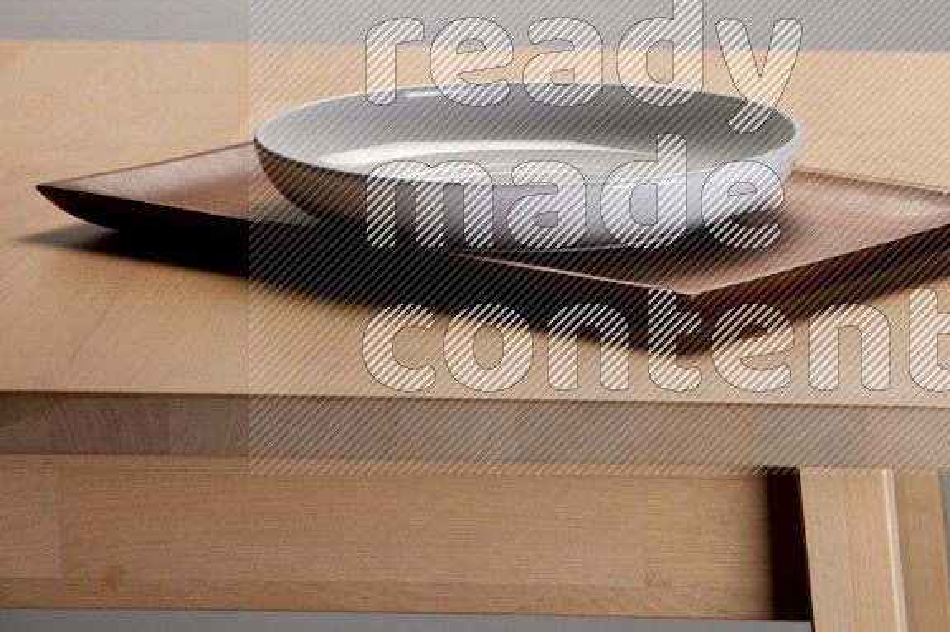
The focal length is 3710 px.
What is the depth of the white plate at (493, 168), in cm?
187.8
